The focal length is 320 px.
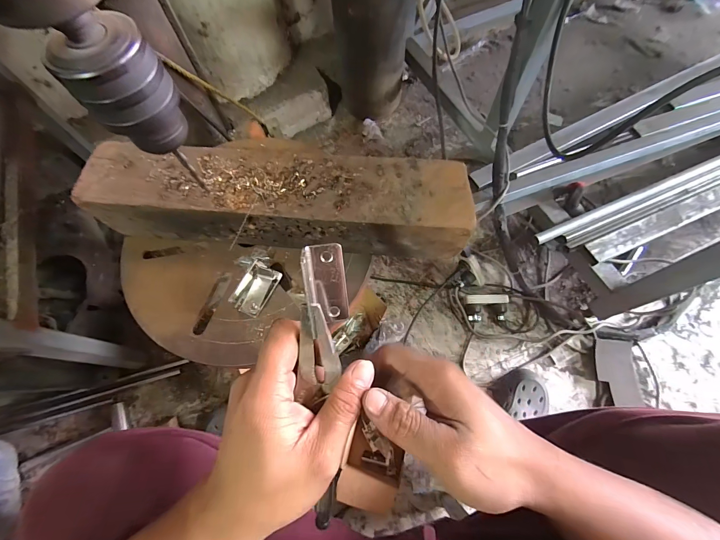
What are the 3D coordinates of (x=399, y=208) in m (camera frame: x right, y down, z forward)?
(0.040, -0.061, 0.325)

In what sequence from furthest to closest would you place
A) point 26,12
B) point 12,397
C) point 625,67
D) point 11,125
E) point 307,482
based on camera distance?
point 625,67, point 12,397, point 11,125, point 307,482, point 26,12

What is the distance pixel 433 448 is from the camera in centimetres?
20.3

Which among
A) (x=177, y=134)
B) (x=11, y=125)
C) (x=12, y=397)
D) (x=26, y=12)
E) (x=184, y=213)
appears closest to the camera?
(x=26, y=12)

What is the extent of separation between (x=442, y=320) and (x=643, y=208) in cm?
55.4

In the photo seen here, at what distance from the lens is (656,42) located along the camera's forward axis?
122.4cm

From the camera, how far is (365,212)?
0.323m

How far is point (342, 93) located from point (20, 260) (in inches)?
40.04

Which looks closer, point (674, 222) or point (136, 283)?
point (136, 283)

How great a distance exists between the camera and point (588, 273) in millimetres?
792

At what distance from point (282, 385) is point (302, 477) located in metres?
0.056

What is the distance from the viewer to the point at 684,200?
2.513 feet

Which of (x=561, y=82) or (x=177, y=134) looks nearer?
(x=177, y=134)

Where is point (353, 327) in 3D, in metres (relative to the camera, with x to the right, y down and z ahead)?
(-0.015, 0.135, 0.754)

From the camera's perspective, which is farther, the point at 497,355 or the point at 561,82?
the point at 561,82

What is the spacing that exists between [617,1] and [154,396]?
7.011ft

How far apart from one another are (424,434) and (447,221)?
7.55 inches

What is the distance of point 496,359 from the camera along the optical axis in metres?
0.859

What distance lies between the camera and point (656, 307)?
86.7 centimetres

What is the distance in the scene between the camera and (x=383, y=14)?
83.6cm

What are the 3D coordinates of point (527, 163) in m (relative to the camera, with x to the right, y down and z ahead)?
(0.427, -0.271, 0.827)

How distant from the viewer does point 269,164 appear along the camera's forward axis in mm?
348

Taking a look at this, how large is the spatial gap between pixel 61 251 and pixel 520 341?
1249 millimetres
